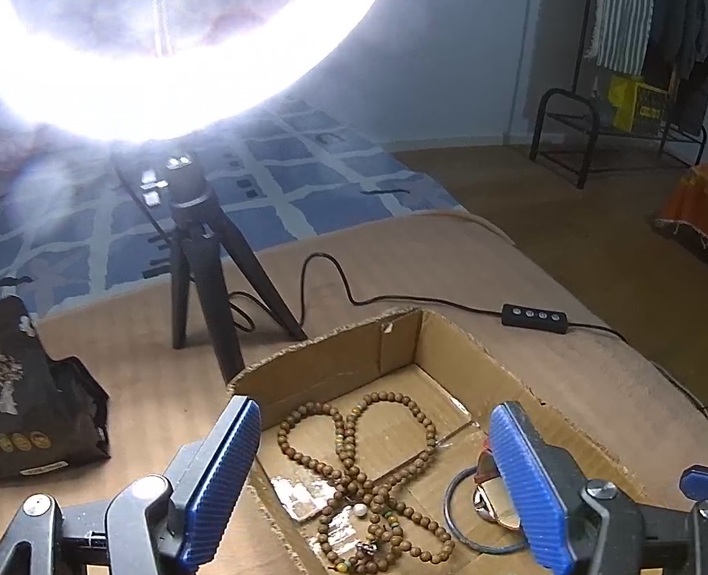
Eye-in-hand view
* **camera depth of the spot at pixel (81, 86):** 16.8 cm
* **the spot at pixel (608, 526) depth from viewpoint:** 5.8 cm
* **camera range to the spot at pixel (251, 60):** 19.0 cm
